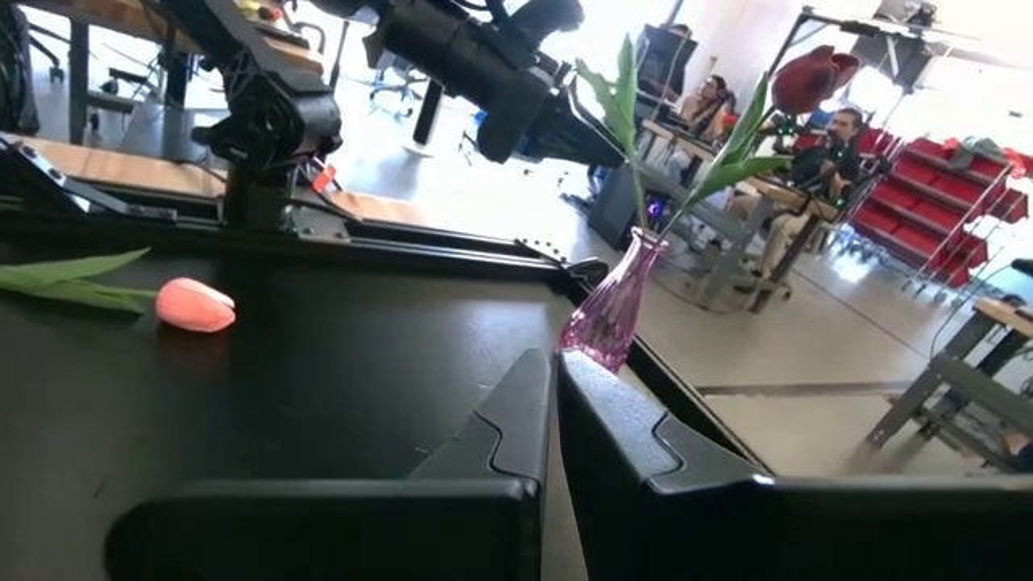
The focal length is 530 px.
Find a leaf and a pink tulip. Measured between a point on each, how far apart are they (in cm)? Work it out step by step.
Leaf: at (44, 273), depth ~ 33.9 cm
Pink tulip: at (196, 307), depth ~ 35.6 cm
Offset across the image ~ 9.3 cm
Depth offset = 35.6 - 33.9 = 1.7 cm
Total distance = sqrt(offset across the image**2 + depth offset**2) = sqrt(9.3**2 + 1.7**2) = 9.5 cm
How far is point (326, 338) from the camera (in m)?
0.414
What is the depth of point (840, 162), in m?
3.214
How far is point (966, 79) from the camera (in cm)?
450.8
